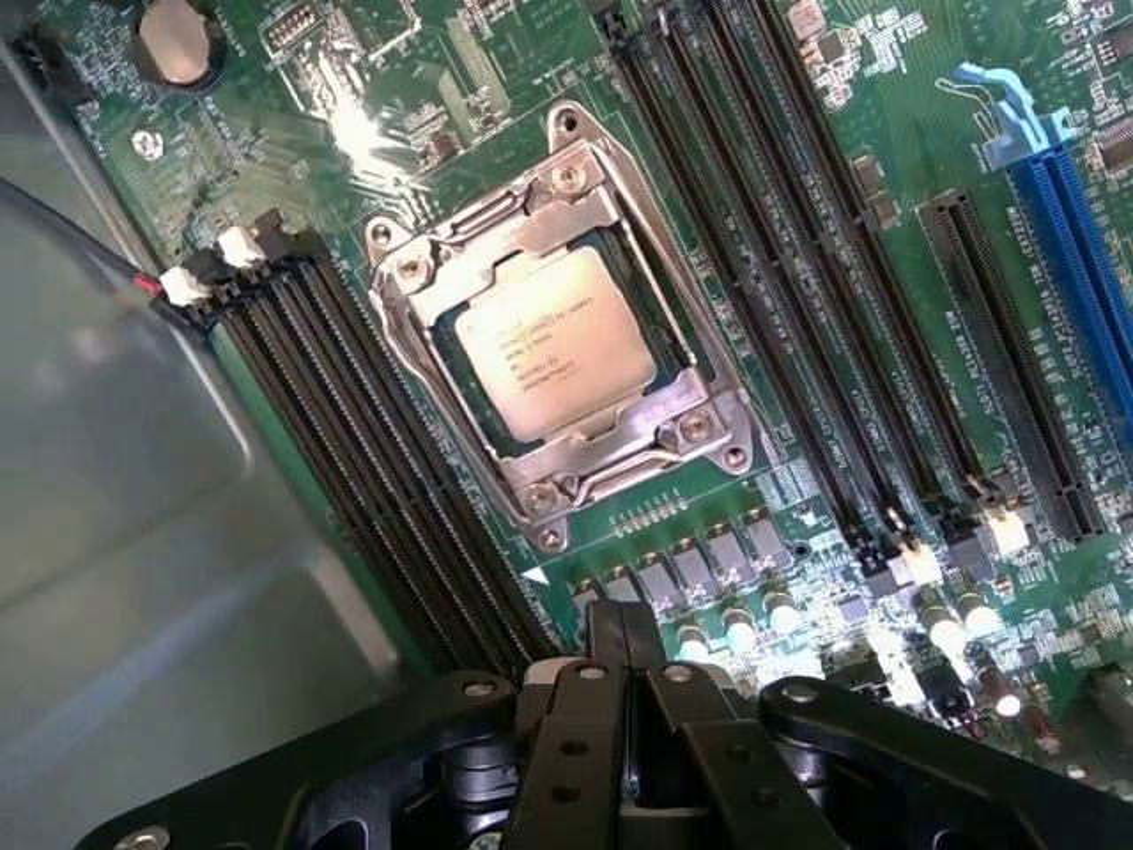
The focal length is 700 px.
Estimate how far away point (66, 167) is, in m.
0.184
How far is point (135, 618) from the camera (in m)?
0.147
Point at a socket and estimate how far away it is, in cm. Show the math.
Pixel: (558, 355)
Endpoints: (431, 399), (689, 270)
Size in pixels = √((689 - 431)² + (399 - 270)²) = 288 px
Actual size ≈ 7.6 cm
Distance from the camera = focal length · actual size / size in pixels = 700 · 7.6 / 288 = 18.5 cm
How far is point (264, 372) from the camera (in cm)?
19.7
